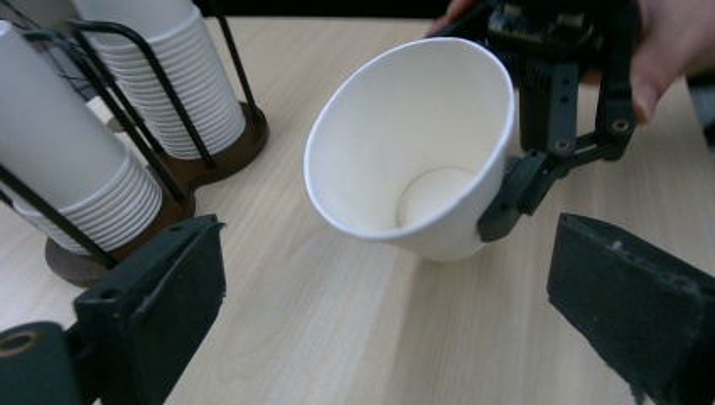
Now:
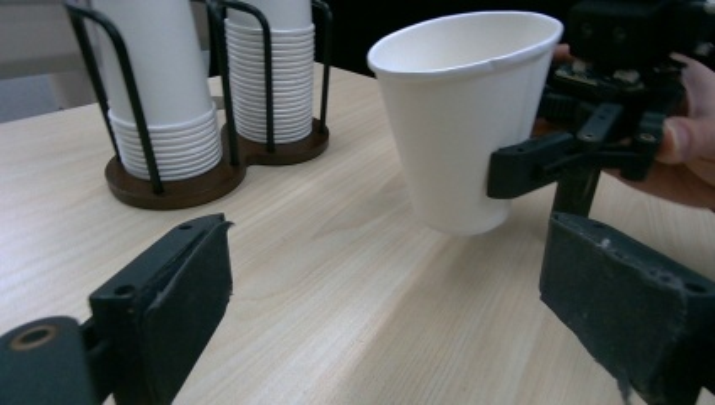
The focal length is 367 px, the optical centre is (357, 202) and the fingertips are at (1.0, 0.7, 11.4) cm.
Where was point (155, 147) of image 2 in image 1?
[83, 225]
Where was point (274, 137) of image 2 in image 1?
[207, 149]
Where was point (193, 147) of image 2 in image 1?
[125, 206]
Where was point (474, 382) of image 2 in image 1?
[484, 363]
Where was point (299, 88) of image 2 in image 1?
[212, 89]
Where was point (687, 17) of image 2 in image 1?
out of view
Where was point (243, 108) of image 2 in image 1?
[161, 131]
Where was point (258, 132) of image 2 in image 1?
[189, 150]
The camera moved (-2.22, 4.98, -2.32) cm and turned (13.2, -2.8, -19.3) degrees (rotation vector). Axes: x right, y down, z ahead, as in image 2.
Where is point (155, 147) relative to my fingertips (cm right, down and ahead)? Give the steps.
Same point in image 1: (83, 225)
Lens distortion: small
Corrected for the turn = (83, 225) rotated by (-13.2, 2.8, 19.3) degrees = (100, 220)
Parallax in y = 220 - 147 = 73 px
Pixels from centre = 220 - 202 = 18 px
Depth = (focal length * move down - pixels from centre * move ahead) / parallax = (367 * 4.98 - 18 * (-2.32)) / 73 = (1827.66 - (-41.76)) / 73 = 1869.42 / 73 = 25.6 cm
Right of the camera = (x - centre x) * depth / focal length = (155 - 357) * 25.6 / 367 = -14.1 cm
Down from the camera = (y - centre y) * depth / focal length = (147 - 202) * 25.6 / 367 = -3.8 cm
From the fingertips = (right, down, depth) - fingertips = (-14.1, -3.8, 25.6) - (1.0, 0.7, 11.4) = (-15.1, -4.5, 14.2) cm
If I closed now, would that point be between the fingertips? no
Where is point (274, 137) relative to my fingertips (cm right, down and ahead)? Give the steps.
Same point in image 1: (207, 149)
Lens distortion: small
Corrected for the turn = (207, 149) rotated by (-13.2, 2.8, 19.3) degrees = (241, 191)
Parallax in y = 191 - 137 = 54 px
Pixels from centre = 191 - 202 = -11 px
Depth = (focal length * move down - pixels from centre * move ahead) / parallax = (367 * 4.98 - (-11) * (-2.32)) / 54 = (1827.66 - 25.52) / 54 = 1802.14 / 54 = 33.4 cm
Right of the camera = (x - centre x) * depth / focal length = (274 - 357) * 33.4 / 367 = -7.6 cm
Down from the camera = (y - centre y) * depth / focal length = (137 - 202) * 33.4 / 367 = -5.9 cm
From the fingertips = (right, down, depth) - fingertips = (-7.6, -5.9, 33.4) - (1.0, 0.7, 11.4) = (-8.6, -6.6, 22.0) cm
If I closed now, would that point be between the fingertips? no
